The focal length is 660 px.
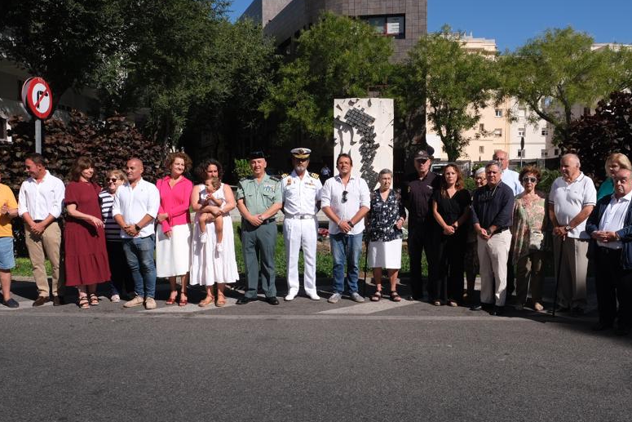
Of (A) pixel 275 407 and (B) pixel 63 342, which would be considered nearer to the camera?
(A) pixel 275 407

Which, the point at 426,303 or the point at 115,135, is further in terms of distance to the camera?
the point at 115,135

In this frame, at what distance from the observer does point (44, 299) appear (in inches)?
335

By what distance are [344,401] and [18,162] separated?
926cm

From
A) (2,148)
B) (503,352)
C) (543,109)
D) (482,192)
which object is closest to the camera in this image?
(503,352)

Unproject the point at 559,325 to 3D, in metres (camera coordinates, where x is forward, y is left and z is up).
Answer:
(7.01, -2.63, -1.23)

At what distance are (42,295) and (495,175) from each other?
19.2ft

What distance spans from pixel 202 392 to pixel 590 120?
9999 millimetres

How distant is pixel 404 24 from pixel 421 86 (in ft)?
18.7

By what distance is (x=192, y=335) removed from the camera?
21.8ft

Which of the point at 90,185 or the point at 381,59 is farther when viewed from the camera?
the point at 381,59

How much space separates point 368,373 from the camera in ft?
17.3

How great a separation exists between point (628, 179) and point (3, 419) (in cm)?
590

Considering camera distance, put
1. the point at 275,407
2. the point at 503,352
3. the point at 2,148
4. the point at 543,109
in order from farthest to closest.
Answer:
the point at 543,109
the point at 2,148
the point at 503,352
the point at 275,407

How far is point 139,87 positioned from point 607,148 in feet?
100

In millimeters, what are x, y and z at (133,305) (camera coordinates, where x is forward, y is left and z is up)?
(8277, 2280, -1184)

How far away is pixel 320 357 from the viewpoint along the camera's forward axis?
226 inches

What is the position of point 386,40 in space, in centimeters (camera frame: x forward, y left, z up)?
(3891, -418, 1000)

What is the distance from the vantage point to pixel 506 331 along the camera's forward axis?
265 inches

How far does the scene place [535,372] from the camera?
5.25 metres

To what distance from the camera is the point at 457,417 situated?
4292mm

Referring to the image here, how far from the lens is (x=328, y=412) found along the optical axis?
4.40 meters

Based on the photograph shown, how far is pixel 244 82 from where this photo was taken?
45.5 metres
